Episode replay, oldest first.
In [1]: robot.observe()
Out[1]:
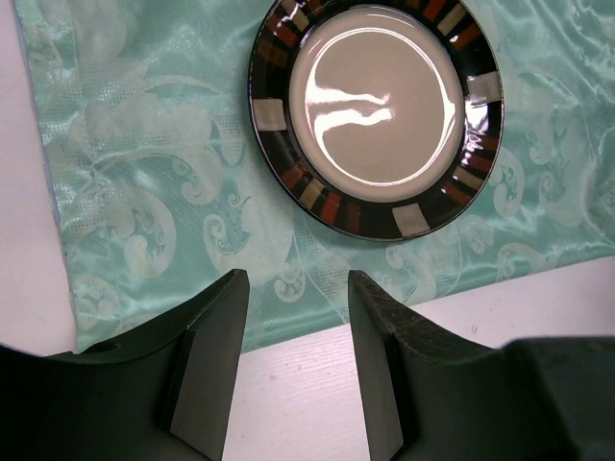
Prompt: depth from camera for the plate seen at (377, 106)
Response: 31.2 centimetres

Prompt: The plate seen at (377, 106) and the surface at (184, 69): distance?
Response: 15.3 centimetres

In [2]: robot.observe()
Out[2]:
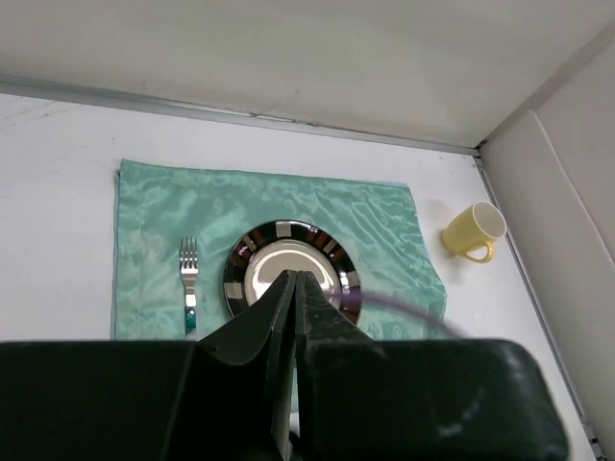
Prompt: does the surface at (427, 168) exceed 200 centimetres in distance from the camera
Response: no

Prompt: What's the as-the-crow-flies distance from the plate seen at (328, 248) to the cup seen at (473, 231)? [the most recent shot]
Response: 28.2 centimetres

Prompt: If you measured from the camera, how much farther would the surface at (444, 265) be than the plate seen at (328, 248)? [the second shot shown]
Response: 11.0 centimetres

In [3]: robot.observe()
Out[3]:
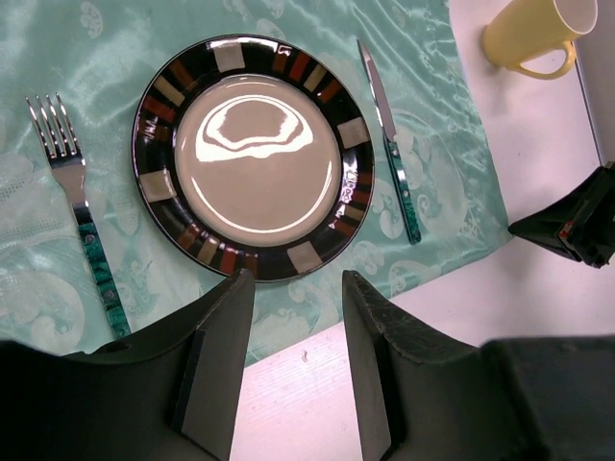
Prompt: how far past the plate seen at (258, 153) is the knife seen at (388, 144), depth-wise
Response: 6.5 centimetres

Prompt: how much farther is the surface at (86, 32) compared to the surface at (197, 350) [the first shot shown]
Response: 16.8 centimetres

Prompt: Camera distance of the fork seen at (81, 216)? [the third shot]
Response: 29.2 centimetres

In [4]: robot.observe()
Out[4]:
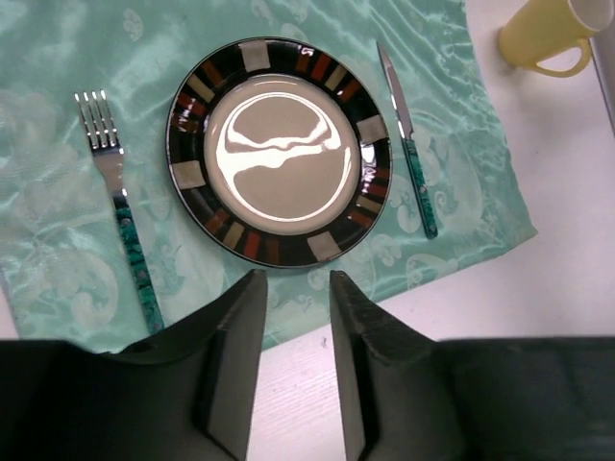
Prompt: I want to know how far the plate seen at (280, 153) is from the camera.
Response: 37.0 centimetres

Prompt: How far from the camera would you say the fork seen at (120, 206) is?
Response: 31.8 centimetres

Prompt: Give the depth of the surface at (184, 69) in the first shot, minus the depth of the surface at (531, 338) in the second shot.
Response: -48.2 centimetres

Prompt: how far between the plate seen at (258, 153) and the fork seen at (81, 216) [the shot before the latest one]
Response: 15.7 centimetres

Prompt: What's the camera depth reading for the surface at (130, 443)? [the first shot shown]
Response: 6.2 centimetres

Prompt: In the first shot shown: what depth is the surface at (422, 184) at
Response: 32.2 centimetres

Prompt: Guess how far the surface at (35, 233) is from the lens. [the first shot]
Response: 25.2 centimetres

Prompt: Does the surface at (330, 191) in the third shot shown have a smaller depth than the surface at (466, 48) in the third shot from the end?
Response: yes

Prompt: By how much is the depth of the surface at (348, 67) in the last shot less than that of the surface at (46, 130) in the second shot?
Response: 13.8 centimetres

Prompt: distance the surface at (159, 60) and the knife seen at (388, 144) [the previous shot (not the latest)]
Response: 24.2 centimetres

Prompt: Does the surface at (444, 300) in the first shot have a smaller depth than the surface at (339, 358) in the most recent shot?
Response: no

